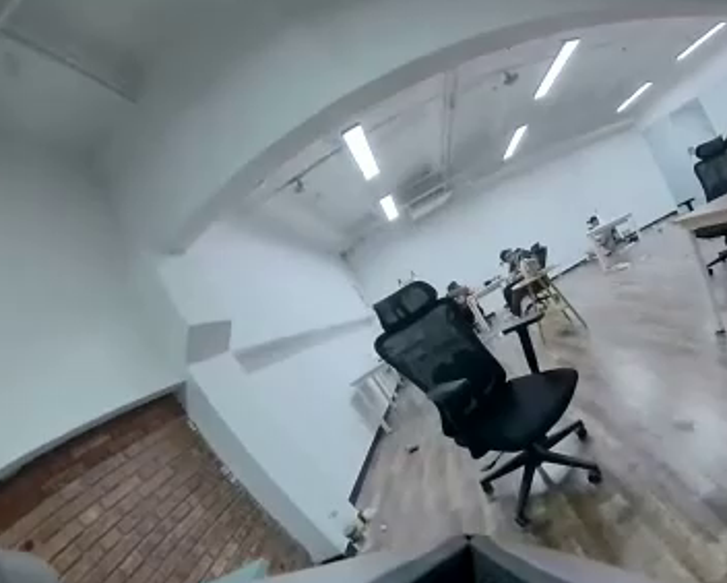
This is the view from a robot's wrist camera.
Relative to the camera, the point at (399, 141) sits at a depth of 4.78 m.
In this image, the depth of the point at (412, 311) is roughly 1.59 m.
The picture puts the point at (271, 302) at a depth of 3.29 m.
